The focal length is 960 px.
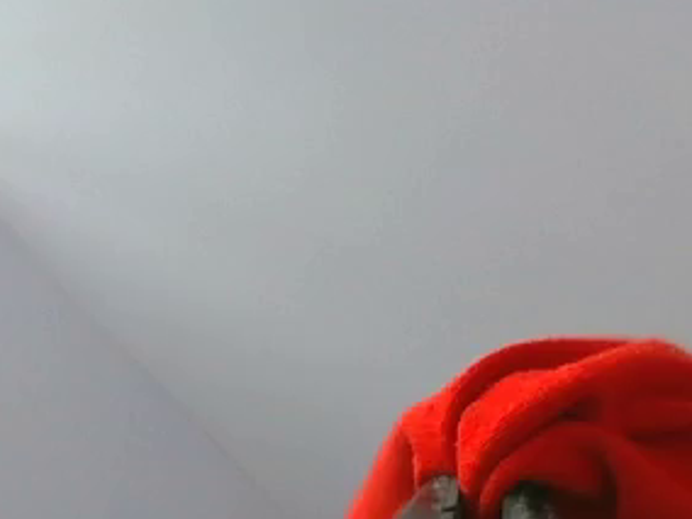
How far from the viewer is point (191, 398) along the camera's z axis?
41.20 inches

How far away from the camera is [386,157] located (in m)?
0.74

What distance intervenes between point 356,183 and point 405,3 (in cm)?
15.8

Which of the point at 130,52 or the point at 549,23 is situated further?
the point at 130,52

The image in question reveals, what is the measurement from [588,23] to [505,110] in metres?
0.09

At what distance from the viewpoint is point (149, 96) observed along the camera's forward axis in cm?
81.9

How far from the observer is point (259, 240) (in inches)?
33.76

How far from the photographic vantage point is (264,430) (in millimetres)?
1022

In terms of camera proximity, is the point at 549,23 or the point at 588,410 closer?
the point at 588,410

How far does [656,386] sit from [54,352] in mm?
942

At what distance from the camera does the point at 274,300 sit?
2.935 ft

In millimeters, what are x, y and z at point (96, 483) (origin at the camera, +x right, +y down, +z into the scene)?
(-244, 224, 983)

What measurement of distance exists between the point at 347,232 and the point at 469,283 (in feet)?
0.36

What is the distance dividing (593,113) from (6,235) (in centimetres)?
63.5

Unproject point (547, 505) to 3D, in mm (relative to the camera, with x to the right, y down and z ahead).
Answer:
(27, 33, 124)

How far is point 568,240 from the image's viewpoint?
2.314ft

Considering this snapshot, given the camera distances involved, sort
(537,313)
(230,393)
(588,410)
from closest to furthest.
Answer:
(588,410) < (537,313) < (230,393)

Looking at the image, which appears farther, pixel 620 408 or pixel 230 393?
pixel 230 393

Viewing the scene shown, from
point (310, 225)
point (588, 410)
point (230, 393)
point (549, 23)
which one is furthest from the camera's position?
point (230, 393)

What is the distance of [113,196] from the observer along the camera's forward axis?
911 mm

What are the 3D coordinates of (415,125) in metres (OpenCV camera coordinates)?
(0.052, -0.096, 0.713)

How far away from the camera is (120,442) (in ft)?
3.33

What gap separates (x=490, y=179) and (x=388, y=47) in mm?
116
